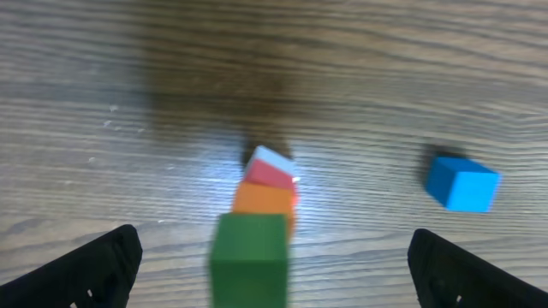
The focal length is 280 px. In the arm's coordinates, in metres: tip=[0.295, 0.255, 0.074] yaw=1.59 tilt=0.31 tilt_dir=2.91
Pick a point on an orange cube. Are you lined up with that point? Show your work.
Orange cube: pixel (266, 198)
Spot straight below the gripper: (275, 239)
Error right in the picture ≈ -0.004 m
Error up in the picture ≈ 0.004 m
Picture right, in the arm's axes = (cos(yaw), sin(yaw)) = (cos(1.59), sin(1.59)) = (-0.019, 1.000)
Picture up, in the arm's axes = (-sin(yaw), cos(yaw)) = (-1.000, -0.019)
Move = error right × picture right + error up × picture up = -0.004 × (-0.019, 1.000) + 0.004 × (-1.000, -0.019) = (-0.004, -0.004) m
New position = tip + move = (0.295, 0.255) + (-0.004, -0.004) = (0.291, 0.251) m
Distance to move = √((-0.004)² + (-0.004)²) = 0.006 m
Lined up (within 0.02 m)? 0.006 < 0.02, so yes
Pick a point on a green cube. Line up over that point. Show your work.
Green cube: pixel (249, 257)
Spot straight below the gripper: (275, 239)
Error right in the picture ≈ -0.008 m
Error up in the picture ≈ 0.002 m
Picture right, in the arm's axes = (cos(yaw), sin(yaw)) = (cos(1.59), sin(1.59)) = (-0.019, 1.000)
Picture up, in the arm's axes = (-sin(yaw), cos(yaw)) = (-1.000, -0.019)
Move = error right × picture right + error up × picture up = -0.008 × (-0.019, 1.000) + 0.002 × (-1.000, -0.019) = (-0.002, -0.008) m
New position = tip + move = (0.295, 0.255) + (-0.002, -0.008) = (0.293, 0.247) m
Distance to move = √((-0.002)² + (-0.008)²) = 0.008 m
Already lined up (within 0.02 m)? 0.008 < 0.02, so yes
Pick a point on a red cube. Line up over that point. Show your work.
Red cube: pixel (270, 174)
Spot straight below the gripper: (275, 239)
Error right in the picture ≈ -0.002 m
Error up in the picture ≈ 0.007 m
Picture right, in the arm's axes = (cos(yaw), sin(yaw)) = (cos(1.59), sin(1.59)) = (-0.019, 1.000)
Picture up, in the arm's axes = (-sin(yaw), cos(yaw)) = (-1.000, -0.019)
Move = error right × picture right + error up × picture up = -0.002 × (-0.019, 1.000) + 0.007 × (-1.000, -0.019) = (-0.007, -0.002) m
New position = tip + move = (0.295, 0.255) + (-0.007, -0.002) = (0.288, 0.253) m
Distance to move = √((-0.007)² + (-0.002)²) = 0.007 m
Already lined up (within 0.02 m)? 0.007 < 0.02, so yes
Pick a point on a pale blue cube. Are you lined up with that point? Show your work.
Pale blue cube: pixel (274, 158)
Spot straight below the gripper: (275, 239)
Error right in the picture ≈ 0.000 m
Error up in the picture ≈ 0.006 m
Picture right, in the arm's axes = (cos(yaw), sin(yaw)) = (cos(1.59), sin(1.59)) = (-0.019, 1.000)
Picture up, in the arm's axes = (-sin(yaw), cos(yaw)) = (-1.000, -0.019)
Move = error right × picture right + error up × picture up = 0.000 × (-0.019, 1.000) + 0.006 × (-1.000, -0.019) = (-0.006, 0.000) m
New position = tip + move = (0.295, 0.255) + (-0.006, 0.000) = (0.289, 0.255) m
Distance to move = √((-0.006)² + 0.000²) = 0.006 m
Lined up (within 0.02 m)? 0.006 < 0.02, so yes
